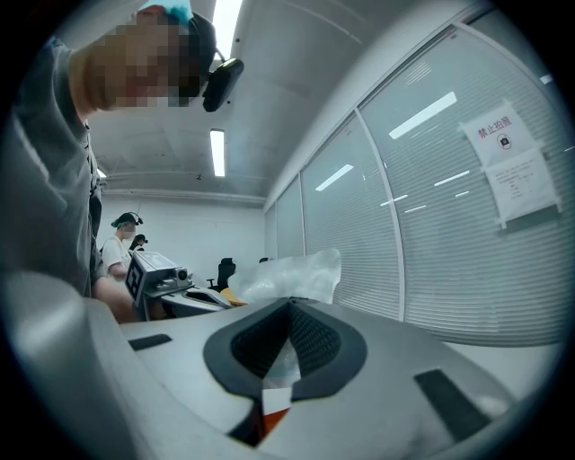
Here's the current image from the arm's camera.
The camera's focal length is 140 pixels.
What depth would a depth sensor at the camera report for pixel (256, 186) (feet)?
11.3 ft
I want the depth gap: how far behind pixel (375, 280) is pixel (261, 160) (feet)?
7.2 ft
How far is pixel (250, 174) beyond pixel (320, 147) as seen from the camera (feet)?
6.8 ft
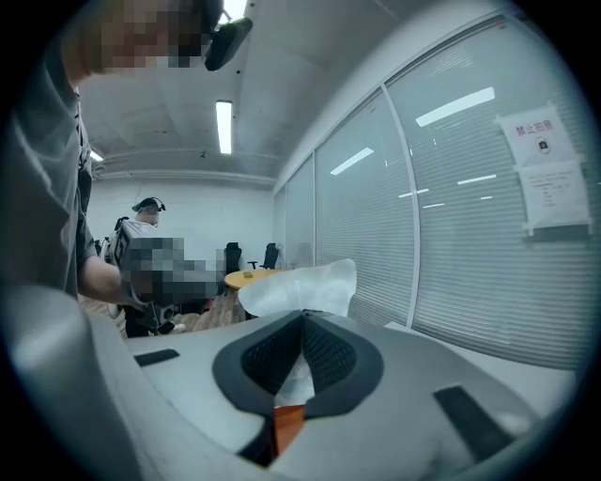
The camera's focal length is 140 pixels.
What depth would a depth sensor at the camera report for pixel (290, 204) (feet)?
7.6 ft
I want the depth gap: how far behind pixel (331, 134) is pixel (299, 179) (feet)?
2.4 ft
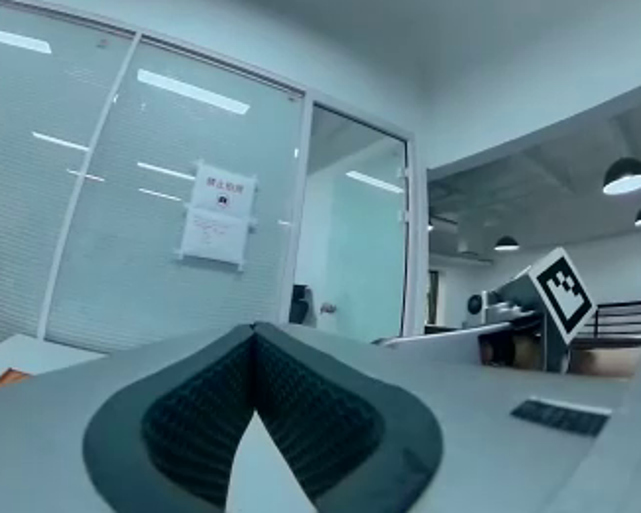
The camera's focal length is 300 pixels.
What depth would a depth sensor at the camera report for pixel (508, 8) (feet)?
4.8 ft
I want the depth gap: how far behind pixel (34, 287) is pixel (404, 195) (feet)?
3.8 ft
